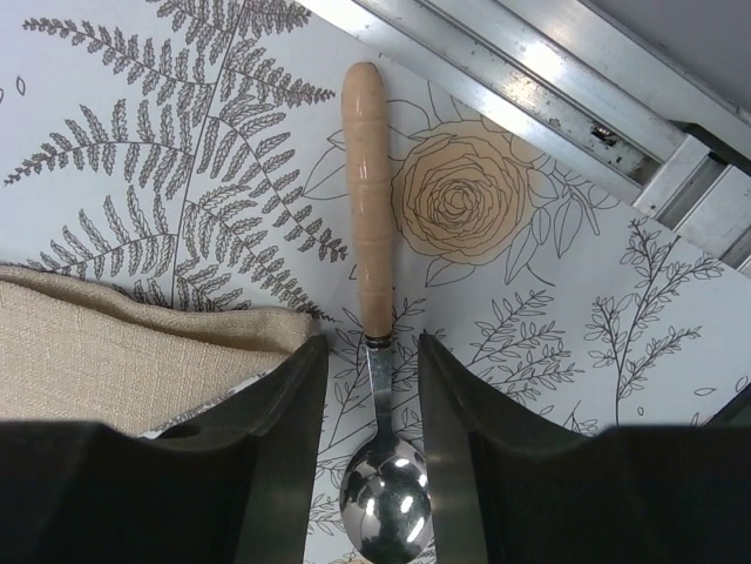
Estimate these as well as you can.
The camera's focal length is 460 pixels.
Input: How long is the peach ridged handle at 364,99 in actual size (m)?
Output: Somewhere around 0.076 metres.
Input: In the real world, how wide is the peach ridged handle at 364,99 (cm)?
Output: Close to 1.1 centimetres.
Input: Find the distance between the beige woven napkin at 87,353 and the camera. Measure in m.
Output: Roughly 0.149 metres from the viewpoint.
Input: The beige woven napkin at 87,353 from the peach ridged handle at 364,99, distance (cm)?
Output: About 11.9 centimetres, straight-line.
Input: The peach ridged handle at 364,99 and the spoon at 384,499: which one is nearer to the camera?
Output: The peach ridged handle is closer.
